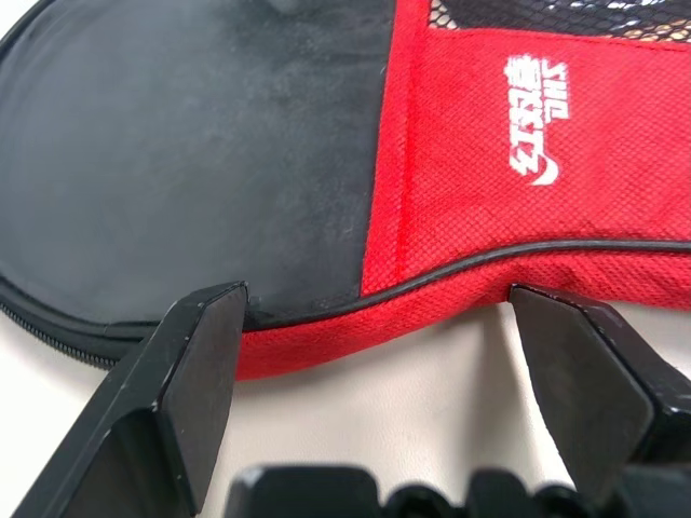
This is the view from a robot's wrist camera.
Is pixel [472, 29] nearer the camera than pixel [564, 154], or is it the reverse?
Answer:
pixel [564, 154]
Which of pixel [529, 417] and pixel [141, 202] is the camera farther from?
Answer:
pixel [141, 202]
What's the distance from my viewpoint to pixel [661, 140] in m?
Answer:
0.108
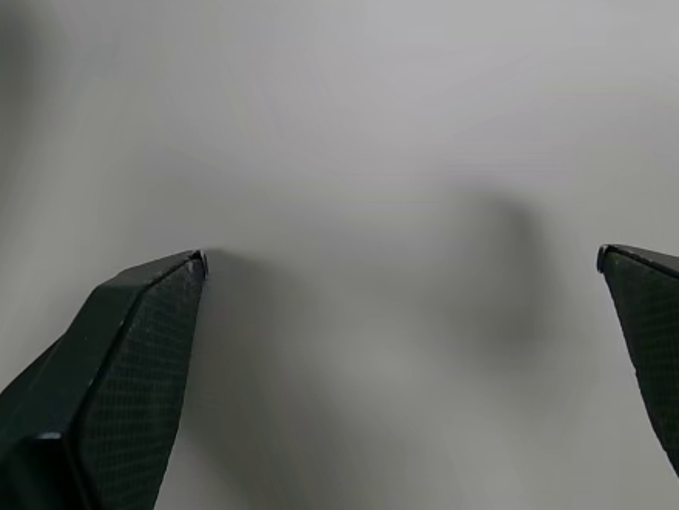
Is pixel [121, 384] nearer the camera than pixel [310, 501], or is it the reverse?
Answer:
pixel [121, 384]
Which of pixel [235, 214] and pixel [135, 441] is the camera farther from?
Answer:
pixel [235, 214]
What's the distance from my viewpoint to pixel [119, 408] in m?
Answer:
0.068
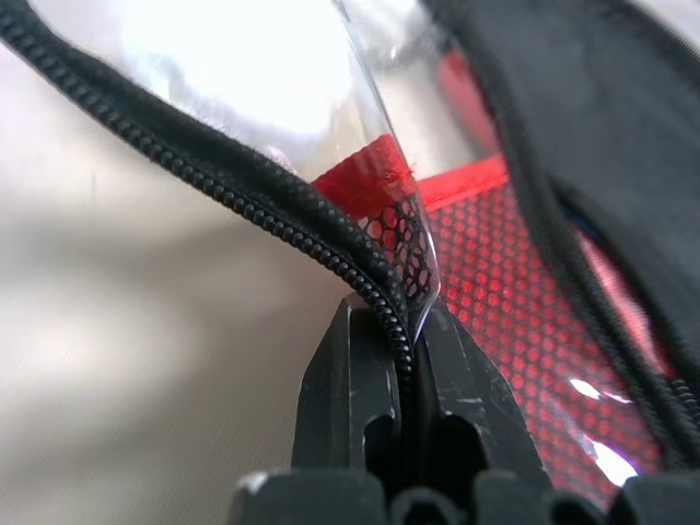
Is pixel [374, 205] nearer the camera than pixel [137, 267], or is it the reverse?
Answer:
pixel [374, 205]
Which of pixel [606, 412] and pixel [652, 50] is the camera farther from?
Answer:
pixel [652, 50]
What's the distance from my viewpoint to pixel [114, 465] in m?
Answer:
0.087
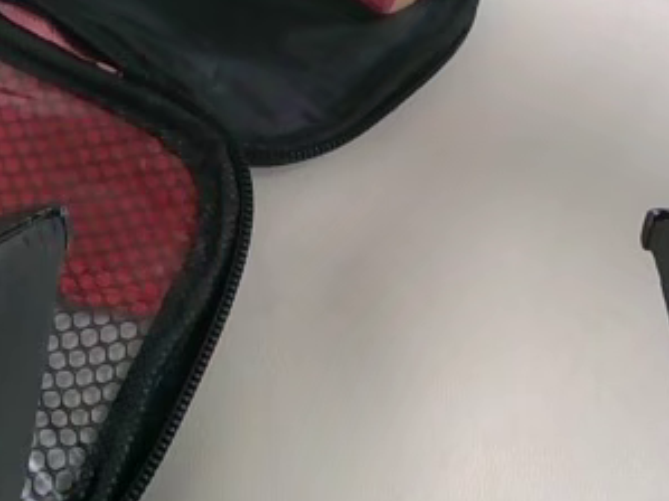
Is pixel [365, 455] nearer the camera than pixel [415, 45], or is it the reverse?
Answer:
pixel [365, 455]
Which of pixel [338, 197] and pixel [439, 499] is the camera farther from?
Answer:
pixel [338, 197]
What's the distance from my viewpoint to pixel [515, 479] in m?
Answer:
0.192
